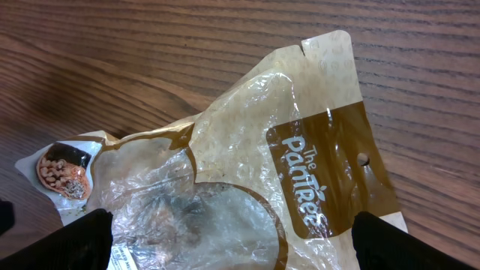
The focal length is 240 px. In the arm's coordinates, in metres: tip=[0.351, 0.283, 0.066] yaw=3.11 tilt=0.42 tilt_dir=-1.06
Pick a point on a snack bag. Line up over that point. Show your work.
Snack bag: at (234, 190)
Going straight down, the gripper lands at: (256, 188)
Offset right in the picture ~ -0.013 m
Offset up in the picture ~ -0.002 m
Picture right, in the arm's axes = (cos(yaw), sin(yaw)) = (cos(3.11), sin(3.11)) = (-1.000, 0.032)
Picture up, in the arm's axes = (-sin(yaw), cos(yaw)) = (-0.032, -1.000)
Move = offset right * picture right + offset up * picture up = -0.013 * (-1.000, 0.032) + (-0.002) * (-0.032, -1.000) = (0.013, 0.002) m
New position = tip + move = (0.351, 0.283) + (0.013, 0.002) = (0.364, 0.285) m
Distance to move = sqrt(0.013**2 + 0.002**2) = 0.013 m
Already lined up (within 0.02 m)? 0.013 < 0.02, so yes
